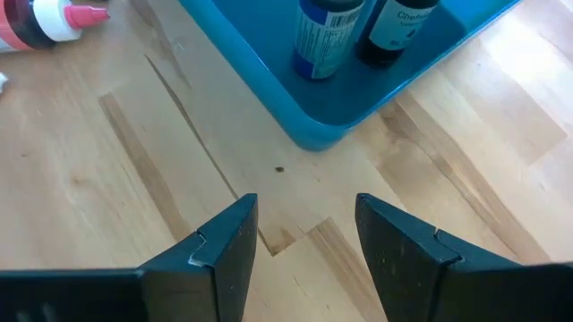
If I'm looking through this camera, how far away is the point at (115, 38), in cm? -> Its depth is about 21.1 cm.
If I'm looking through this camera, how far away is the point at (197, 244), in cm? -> Its depth is about 6.7 cm.
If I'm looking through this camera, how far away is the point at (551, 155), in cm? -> Its depth is about 20.2 cm.
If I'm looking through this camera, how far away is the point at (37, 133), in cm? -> Its depth is about 18.9 cm.
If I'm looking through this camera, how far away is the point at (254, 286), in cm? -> Its depth is about 17.1 cm.
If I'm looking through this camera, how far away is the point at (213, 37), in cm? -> Its depth is about 19.9 cm.
